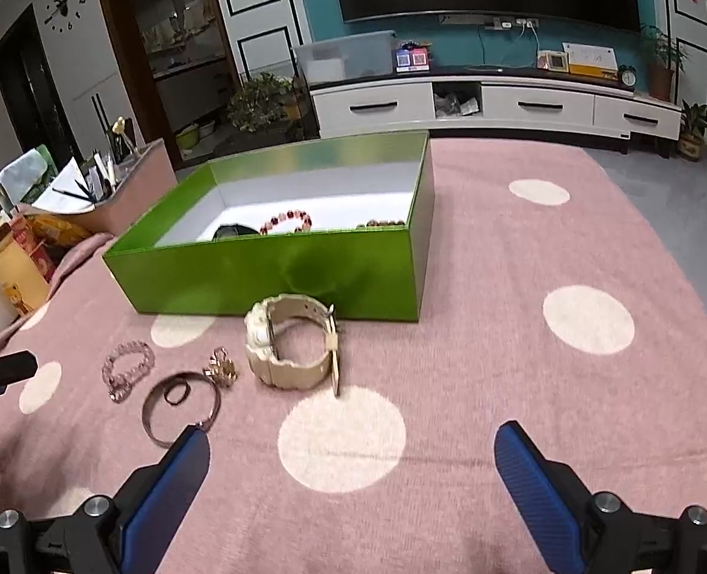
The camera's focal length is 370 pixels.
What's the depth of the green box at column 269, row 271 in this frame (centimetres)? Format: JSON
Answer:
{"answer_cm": 25.0}
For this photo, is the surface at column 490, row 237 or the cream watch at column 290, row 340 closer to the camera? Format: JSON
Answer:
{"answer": "cream watch at column 290, row 340"}
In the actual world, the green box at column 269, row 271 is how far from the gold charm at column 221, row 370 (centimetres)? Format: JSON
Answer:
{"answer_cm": 7.5}
